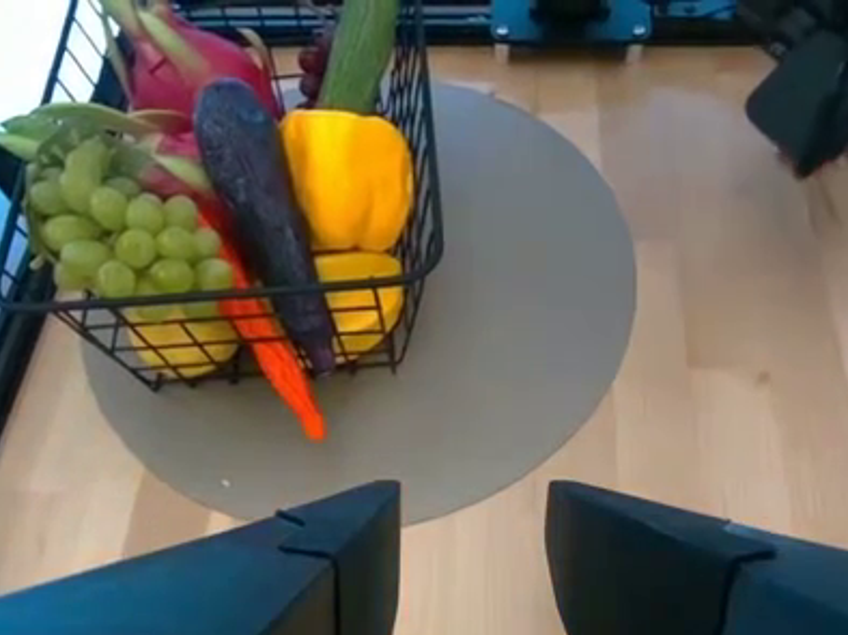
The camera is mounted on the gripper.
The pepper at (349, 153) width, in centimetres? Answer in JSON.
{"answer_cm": 6.8}
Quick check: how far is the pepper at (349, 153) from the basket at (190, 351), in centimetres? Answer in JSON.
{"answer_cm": 14.8}
